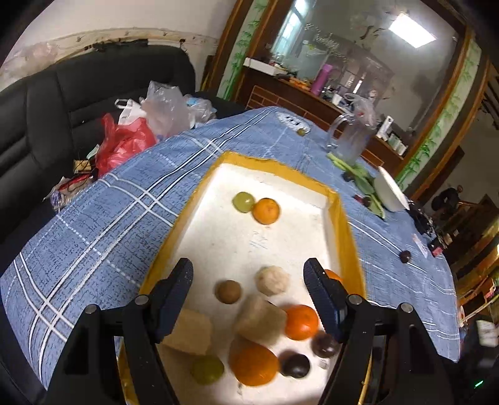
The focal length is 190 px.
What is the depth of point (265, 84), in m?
1.040
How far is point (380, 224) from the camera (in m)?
0.351
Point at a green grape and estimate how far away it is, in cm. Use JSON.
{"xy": [243, 201], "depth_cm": 22.8}
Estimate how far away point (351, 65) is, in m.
0.838
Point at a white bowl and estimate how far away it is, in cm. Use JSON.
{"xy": [390, 194], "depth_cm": 39.1}
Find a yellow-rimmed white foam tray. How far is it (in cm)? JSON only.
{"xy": [224, 244], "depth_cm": 19.9}
